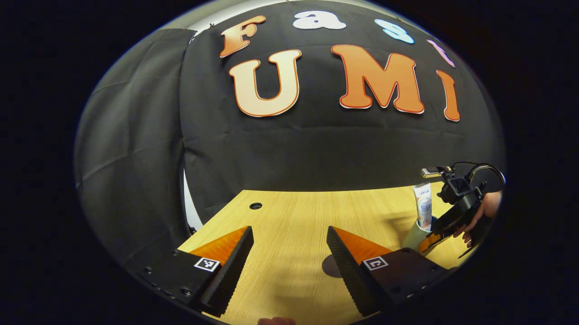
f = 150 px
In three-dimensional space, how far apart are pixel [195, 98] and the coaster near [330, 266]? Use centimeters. 89.7 cm
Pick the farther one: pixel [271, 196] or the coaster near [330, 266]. pixel [271, 196]
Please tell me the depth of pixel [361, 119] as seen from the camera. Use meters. 0.472 m
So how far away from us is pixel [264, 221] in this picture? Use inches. 18.3 in
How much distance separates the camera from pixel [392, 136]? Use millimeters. 467 mm
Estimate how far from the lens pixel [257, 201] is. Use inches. 24.1 in
